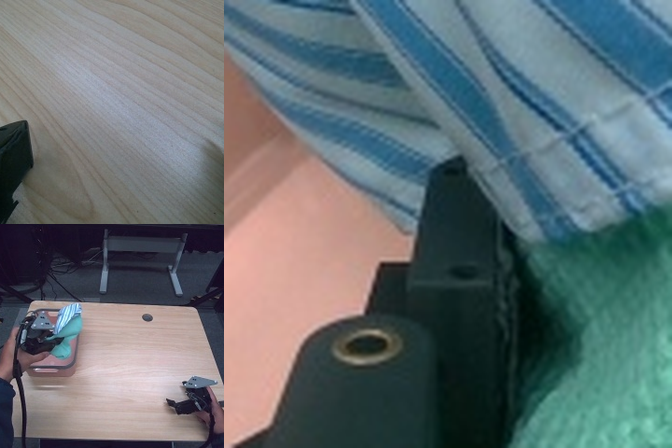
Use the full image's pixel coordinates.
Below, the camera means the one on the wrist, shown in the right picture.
the surface at 567,347/the surface at 586,77 farther from lens: The surface at 567,347.
viewer distance to the green cloth at 628,419: 0.076 m.
the surface at 411,446 camera range: 0.064 m.
the surface at 670,328 camera range: 0.079 m.
distance from camera to the surface at 350,434: 0.066 m.
the surface at 525,92 z distance from camera: 0.072 m.
the surface at 336,385 depth estimate: 0.072 m.
